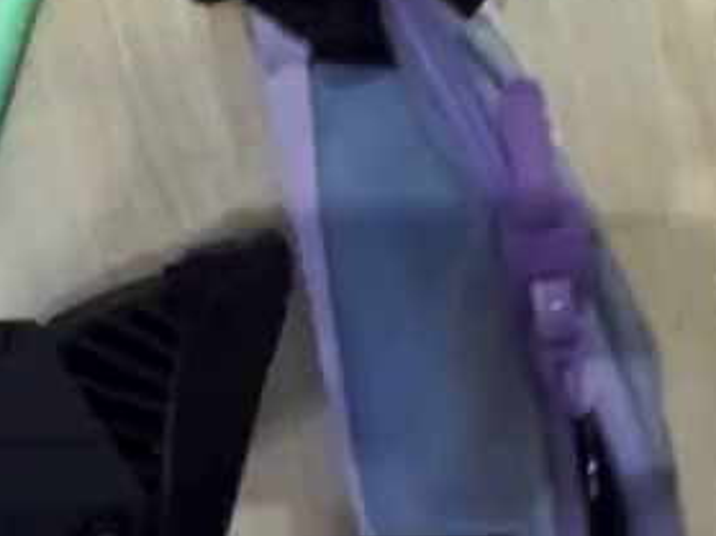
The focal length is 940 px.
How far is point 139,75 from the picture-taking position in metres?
0.294

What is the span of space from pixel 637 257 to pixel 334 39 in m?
0.135

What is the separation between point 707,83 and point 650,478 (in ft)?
0.507

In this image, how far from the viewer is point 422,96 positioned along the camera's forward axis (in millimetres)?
217

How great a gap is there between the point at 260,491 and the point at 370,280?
0.087m

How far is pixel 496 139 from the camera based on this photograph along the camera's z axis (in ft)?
0.682

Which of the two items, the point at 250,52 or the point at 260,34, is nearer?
the point at 260,34

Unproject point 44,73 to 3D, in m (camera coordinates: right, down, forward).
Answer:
(-0.092, -0.059, 0.294)

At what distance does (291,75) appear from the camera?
0.258 meters

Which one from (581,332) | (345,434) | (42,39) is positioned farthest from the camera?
(42,39)

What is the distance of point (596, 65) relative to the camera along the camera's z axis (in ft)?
0.969

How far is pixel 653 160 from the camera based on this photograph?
29.7 cm

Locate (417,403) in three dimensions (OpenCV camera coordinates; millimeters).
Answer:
(16, 36, 253)

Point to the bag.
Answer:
(440, 252)

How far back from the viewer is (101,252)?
0.297 meters

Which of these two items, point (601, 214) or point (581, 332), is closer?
point (581, 332)

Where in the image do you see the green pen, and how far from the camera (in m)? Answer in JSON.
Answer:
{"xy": [3, 32], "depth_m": 0.286}

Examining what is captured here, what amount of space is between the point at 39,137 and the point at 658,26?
19.6 cm

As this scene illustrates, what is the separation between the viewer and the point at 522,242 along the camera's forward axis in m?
0.207
